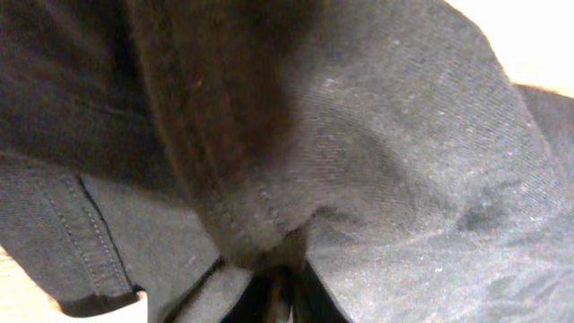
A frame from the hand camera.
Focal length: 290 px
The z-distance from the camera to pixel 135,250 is 10.7 centimetres.
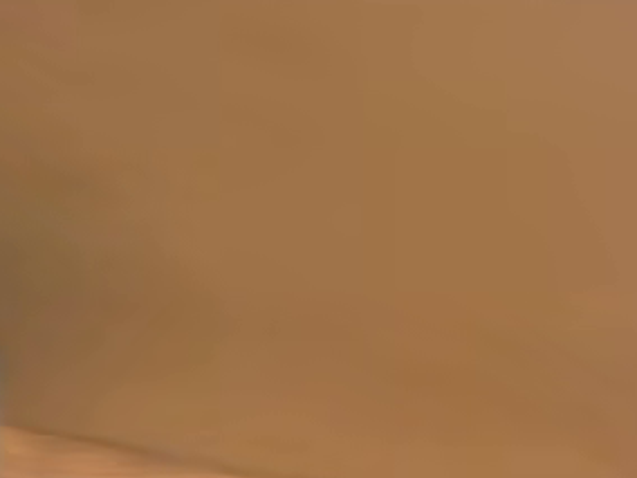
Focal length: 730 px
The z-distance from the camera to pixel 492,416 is 57.5 centimetres.
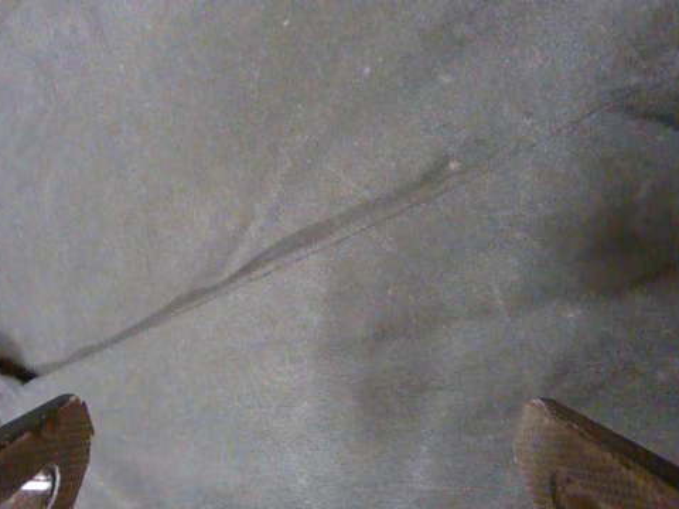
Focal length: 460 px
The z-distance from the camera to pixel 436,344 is 16.8 centimetres.
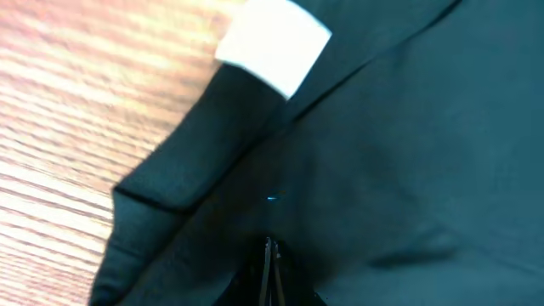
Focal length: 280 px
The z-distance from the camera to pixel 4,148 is 12.9 centimetres.
